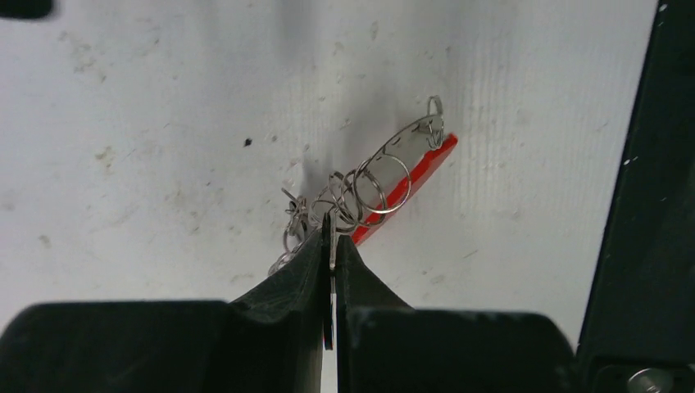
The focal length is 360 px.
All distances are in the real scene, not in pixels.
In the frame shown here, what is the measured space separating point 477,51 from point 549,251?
0.143 metres

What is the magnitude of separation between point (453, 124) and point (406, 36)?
0.060 m

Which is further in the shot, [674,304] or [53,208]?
[53,208]

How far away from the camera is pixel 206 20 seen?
219 mm

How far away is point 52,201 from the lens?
27.0cm

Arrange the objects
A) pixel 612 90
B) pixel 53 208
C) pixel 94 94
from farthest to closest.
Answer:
pixel 53 208
pixel 94 94
pixel 612 90

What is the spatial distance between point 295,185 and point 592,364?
263 millimetres

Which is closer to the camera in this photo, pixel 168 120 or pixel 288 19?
pixel 288 19

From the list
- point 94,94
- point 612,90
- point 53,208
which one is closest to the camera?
point 612,90

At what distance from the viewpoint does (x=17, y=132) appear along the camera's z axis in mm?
254

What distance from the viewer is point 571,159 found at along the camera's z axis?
0.734 feet

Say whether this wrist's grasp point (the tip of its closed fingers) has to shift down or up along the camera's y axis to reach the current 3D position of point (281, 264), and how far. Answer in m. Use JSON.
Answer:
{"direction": "down", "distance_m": 0.031}

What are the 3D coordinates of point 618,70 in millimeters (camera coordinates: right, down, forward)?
(160, -76, 206)

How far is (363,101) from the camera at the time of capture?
22.5 centimetres

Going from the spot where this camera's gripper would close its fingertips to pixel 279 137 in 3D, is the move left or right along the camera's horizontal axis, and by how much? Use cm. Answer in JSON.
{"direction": "left", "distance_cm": 3.9}

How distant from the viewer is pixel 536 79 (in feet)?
0.694

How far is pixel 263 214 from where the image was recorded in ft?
0.841

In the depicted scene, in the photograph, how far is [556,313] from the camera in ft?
0.848

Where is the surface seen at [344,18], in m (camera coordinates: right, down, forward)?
(-0.001, -0.109, 0.211)

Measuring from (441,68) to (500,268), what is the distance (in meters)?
0.143

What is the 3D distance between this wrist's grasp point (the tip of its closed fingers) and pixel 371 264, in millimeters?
117

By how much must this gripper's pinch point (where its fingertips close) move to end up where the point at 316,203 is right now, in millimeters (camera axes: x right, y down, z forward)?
(-14, -15, 92)

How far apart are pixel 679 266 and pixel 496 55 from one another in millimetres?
191

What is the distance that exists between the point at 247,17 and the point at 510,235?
0.222 meters

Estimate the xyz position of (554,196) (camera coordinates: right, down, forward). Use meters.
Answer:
(0.138, -0.003, 0.232)

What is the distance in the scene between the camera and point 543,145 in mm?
223

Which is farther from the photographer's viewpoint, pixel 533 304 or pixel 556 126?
pixel 533 304
